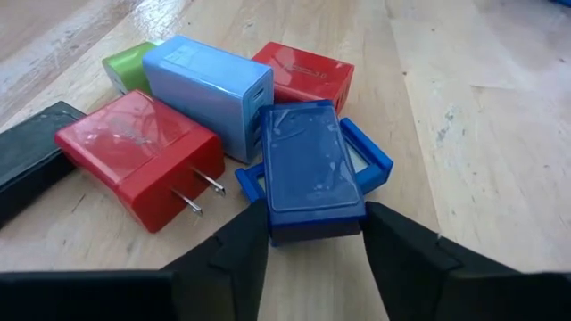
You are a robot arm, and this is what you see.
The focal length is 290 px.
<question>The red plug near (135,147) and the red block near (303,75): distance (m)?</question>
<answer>About 0.09 m.</answer>
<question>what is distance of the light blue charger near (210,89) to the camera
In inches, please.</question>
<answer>About 5 in.</answer>
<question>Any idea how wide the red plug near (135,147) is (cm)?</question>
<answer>About 6 cm.</answer>
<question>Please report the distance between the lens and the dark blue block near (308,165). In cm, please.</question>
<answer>About 11 cm.</answer>
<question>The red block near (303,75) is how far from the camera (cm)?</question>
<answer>About 16 cm.</answer>
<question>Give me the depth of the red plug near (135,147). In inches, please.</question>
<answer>About 5 in.</answer>
